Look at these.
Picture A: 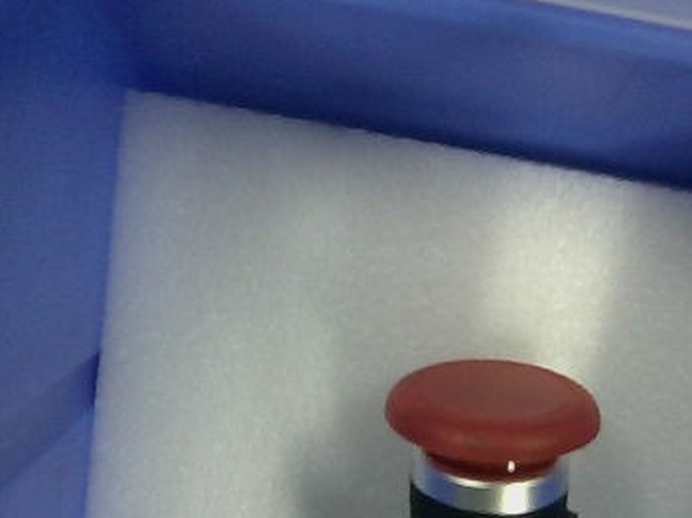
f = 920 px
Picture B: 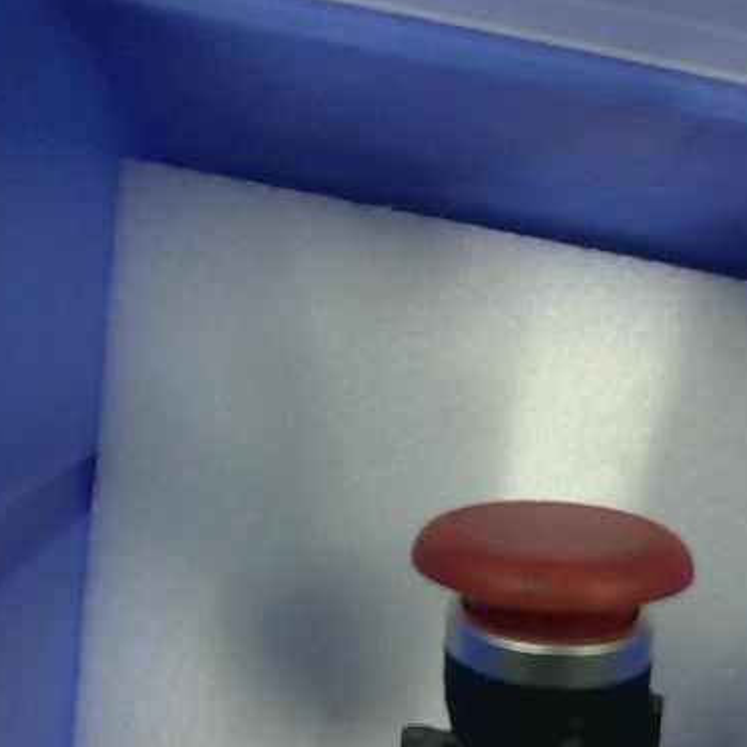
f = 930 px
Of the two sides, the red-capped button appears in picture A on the right.
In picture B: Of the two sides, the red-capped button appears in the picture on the right.
